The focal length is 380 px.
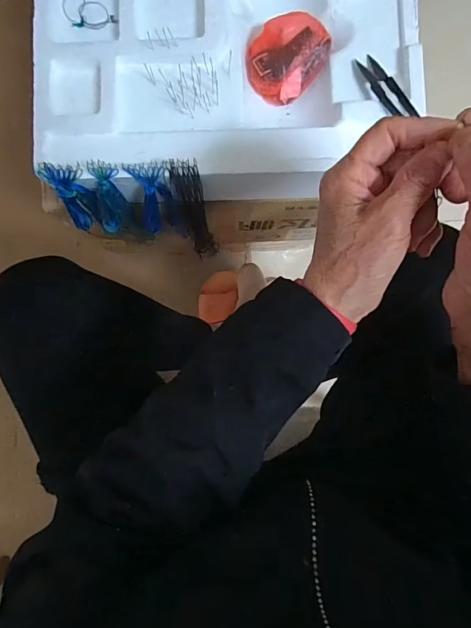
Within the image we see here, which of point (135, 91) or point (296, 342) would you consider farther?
point (135, 91)

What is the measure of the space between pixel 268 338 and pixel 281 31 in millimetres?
341

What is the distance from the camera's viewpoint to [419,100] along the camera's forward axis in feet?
1.225

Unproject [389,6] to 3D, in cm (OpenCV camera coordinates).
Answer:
(16.2, -32.5, 39.0)

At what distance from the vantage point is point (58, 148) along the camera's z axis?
38.0 cm

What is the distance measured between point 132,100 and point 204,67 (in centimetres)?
8.1

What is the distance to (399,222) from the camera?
21.0cm

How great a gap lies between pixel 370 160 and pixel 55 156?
0.311m

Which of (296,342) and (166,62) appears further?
(166,62)

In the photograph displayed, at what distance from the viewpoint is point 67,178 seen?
0.376 m

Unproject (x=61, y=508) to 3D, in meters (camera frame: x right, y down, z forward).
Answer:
(-0.111, 0.123, 0.248)

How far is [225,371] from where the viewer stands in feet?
0.796

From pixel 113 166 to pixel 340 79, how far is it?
0.251 meters

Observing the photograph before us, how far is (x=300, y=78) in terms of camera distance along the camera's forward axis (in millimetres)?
394

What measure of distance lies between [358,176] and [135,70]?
0.957ft

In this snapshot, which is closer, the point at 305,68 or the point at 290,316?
the point at 290,316

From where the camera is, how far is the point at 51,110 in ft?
1.263

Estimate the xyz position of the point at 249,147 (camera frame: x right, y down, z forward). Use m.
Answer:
(0.014, -0.169, 0.379)

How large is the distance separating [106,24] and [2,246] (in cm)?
87.5

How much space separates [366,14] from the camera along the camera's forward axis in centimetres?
38.9

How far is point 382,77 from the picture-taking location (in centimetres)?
38.1
